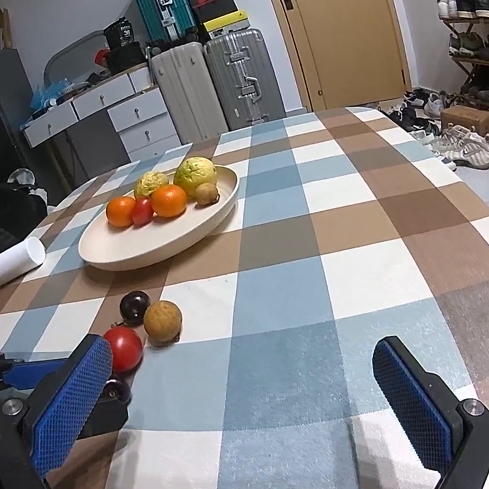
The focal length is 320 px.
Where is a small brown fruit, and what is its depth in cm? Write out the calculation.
Position in the image: (163, 317)
Edges: (162, 300), (162, 342)
Apparent size = 342 - 300 = 42 px
True size ≈ 2.8 cm
Distance = focal length × true size / apparent size = 320 × 2.8 / 42 = 21.3 cm
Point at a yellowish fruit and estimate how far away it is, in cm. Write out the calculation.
Position in the image: (197, 170)
Edges: (179, 185), (213, 163)
Apparent size = √((213 - 179)² + (185 - 163)²) = 40 px
True size ≈ 4.8 cm
Distance = focal length × true size / apparent size = 320 × 4.8 / 40 = 38.4 cm
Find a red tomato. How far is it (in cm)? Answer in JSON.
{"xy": [125, 343], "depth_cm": 18.7}
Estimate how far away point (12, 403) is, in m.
0.064
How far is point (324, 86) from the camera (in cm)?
206.6
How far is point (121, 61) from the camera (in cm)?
154.7
